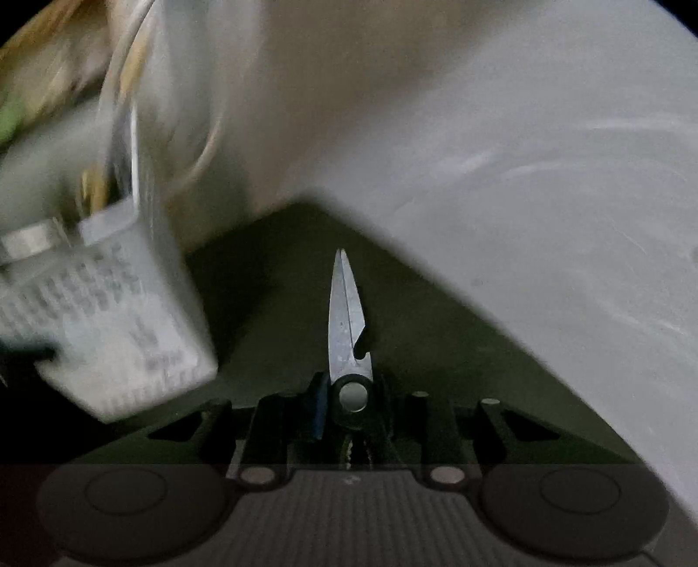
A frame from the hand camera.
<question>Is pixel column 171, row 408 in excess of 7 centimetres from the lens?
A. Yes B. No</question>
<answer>A</answer>
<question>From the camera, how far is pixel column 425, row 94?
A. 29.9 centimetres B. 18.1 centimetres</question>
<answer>B</answer>
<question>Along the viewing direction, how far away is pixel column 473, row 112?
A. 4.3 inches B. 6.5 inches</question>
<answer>B</answer>
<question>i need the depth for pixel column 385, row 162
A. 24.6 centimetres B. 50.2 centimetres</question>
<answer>A</answer>
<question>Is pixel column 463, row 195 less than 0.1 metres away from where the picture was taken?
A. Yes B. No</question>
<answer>B</answer>
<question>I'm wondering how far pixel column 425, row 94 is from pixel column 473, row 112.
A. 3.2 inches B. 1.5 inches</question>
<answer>B</answer>
